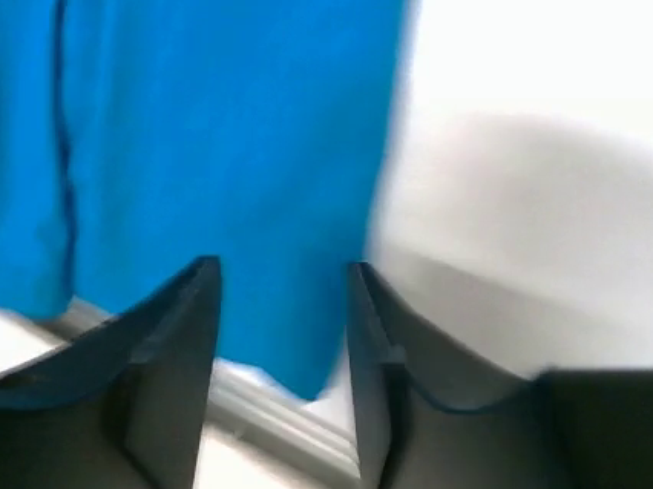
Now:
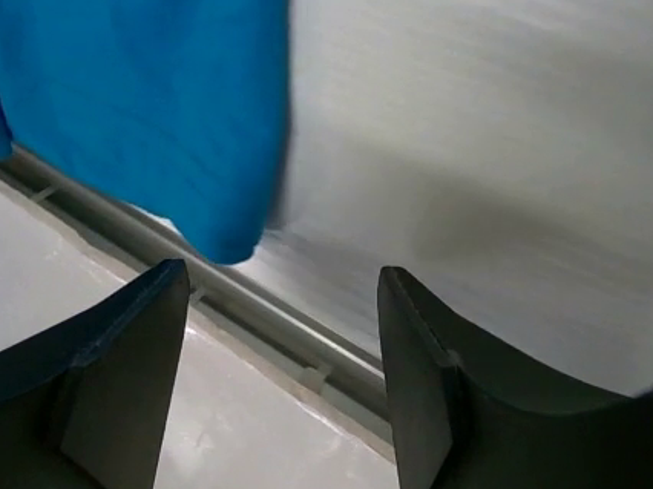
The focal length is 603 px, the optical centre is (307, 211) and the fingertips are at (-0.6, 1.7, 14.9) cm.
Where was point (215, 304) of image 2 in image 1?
[250, 439]
